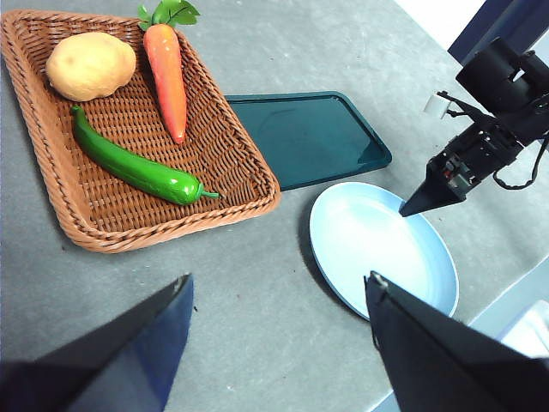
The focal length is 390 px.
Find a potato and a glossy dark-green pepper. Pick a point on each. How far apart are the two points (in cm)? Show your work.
Potato: at (90, 65), depth ≈ 38.5 cm
Glossy dark-green pepper: at (136, 168), depth ≈ 36.0 cm
Difference across the image ≈ 11.7 cm
Depth difference = 38.5 - 36.0 = 2.5 cm
Distance = √(difference across the image² + depth difference²) = √(11.7² + 2.5²) = 12.0 cm
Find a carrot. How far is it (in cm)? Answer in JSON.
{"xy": [167, 72], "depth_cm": 43.4}
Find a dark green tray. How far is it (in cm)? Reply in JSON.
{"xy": [309, 136], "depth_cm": 56.2}
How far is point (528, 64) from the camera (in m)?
0.377
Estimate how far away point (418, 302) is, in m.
0.105
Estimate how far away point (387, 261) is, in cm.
47.7
